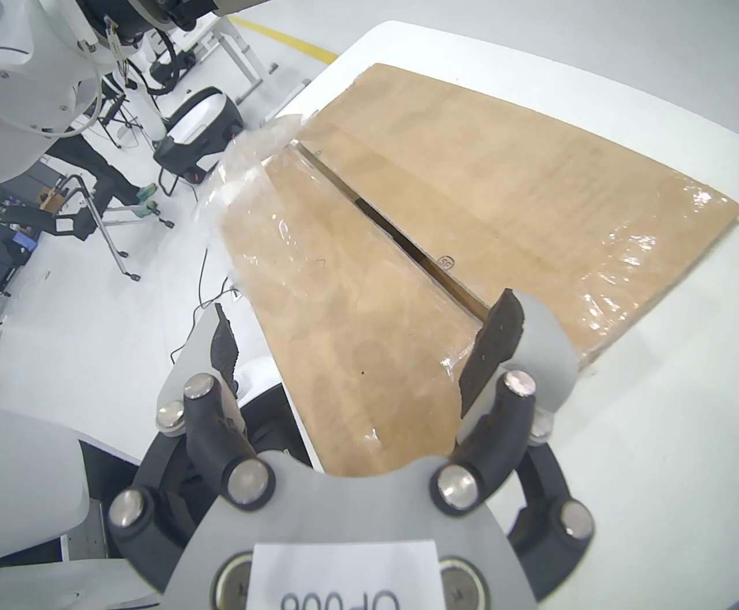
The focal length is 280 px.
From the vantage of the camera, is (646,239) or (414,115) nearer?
(646,239)

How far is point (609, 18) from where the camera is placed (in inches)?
42.15

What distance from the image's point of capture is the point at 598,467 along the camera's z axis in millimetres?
210

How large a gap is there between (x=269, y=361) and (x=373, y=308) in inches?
27.41

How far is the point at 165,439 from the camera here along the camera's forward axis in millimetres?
74

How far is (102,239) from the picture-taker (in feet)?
8.014

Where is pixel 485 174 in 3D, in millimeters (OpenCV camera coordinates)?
(80, -75, 173)

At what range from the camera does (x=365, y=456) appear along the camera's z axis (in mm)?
140

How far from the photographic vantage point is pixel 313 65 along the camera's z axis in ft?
6.363

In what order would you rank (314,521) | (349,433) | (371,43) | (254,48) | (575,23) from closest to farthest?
(314,521), (349,433), (371,43), (575,23), (254,48)

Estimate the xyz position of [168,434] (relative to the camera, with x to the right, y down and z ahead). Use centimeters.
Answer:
(-5.3, 3.9, 7.4)

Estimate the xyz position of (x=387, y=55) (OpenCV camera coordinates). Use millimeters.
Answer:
(58, -512, 575)

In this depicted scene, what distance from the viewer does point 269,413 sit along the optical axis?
772mm

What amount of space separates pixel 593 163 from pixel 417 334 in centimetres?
13.6

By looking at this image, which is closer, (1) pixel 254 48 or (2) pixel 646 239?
(2) pixel 646 239

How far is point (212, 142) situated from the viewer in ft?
6.070

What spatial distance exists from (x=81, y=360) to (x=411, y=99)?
2.681 m

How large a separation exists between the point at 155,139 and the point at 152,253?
77.4 centimetres

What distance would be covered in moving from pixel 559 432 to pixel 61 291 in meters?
3.730

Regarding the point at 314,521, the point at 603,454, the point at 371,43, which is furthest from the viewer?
the point at 371,43

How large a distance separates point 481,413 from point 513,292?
0.046 m

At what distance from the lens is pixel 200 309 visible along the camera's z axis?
1.492m

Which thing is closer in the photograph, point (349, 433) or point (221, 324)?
point (221, 324)
